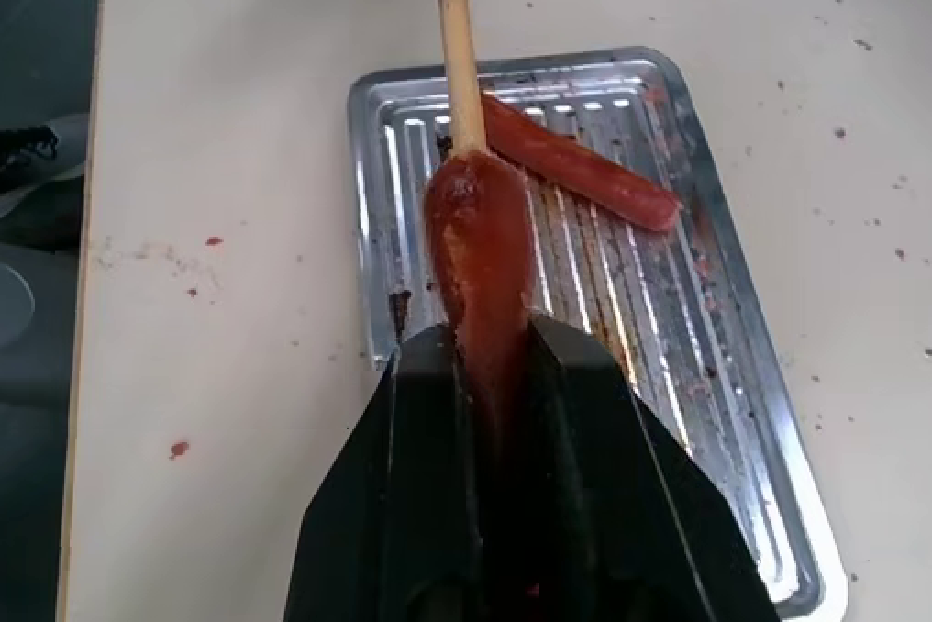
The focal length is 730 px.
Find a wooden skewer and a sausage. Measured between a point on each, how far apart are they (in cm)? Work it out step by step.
Wooden skewer: at (468, 131), depth ~ 10.9 cm
Sausage: at (558, 158), depth ~ 26.4 cm
Difference in the image plane ~ 4.2 cm
Depth difference = 26.4 - 10.9 = 15.5 cm
Distance = sqrt(difference in the image plane**2 + depth difference**2) = sqrt(4.2**2 + 15.5**2) = 16.1 cm
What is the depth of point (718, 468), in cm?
23.3
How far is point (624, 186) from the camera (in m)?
0.26
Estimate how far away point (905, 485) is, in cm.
24.3
